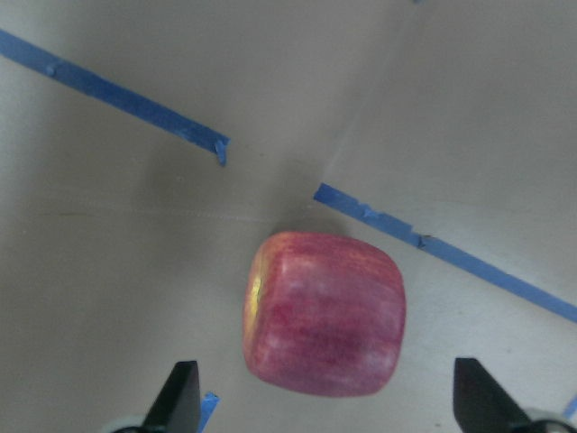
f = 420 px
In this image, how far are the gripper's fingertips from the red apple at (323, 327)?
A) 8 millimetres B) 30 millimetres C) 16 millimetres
B) 30 millimetres

